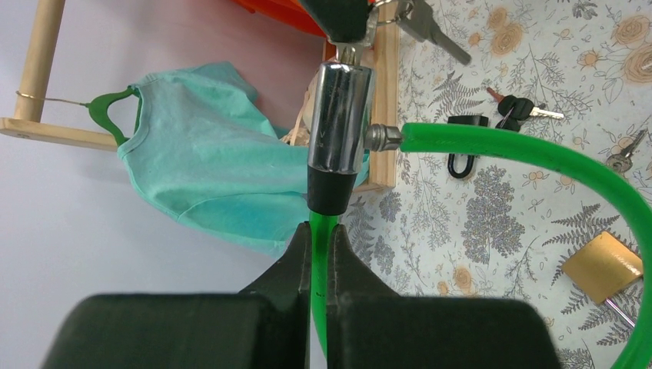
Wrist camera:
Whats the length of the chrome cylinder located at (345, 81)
Best guess, 3.8cm.
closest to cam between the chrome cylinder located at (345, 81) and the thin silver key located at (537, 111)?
The chrome cylinder, I think.
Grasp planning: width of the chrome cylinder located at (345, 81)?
Something like 2.1cm.
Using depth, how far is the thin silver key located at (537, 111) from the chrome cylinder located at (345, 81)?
roughly 37.5cm
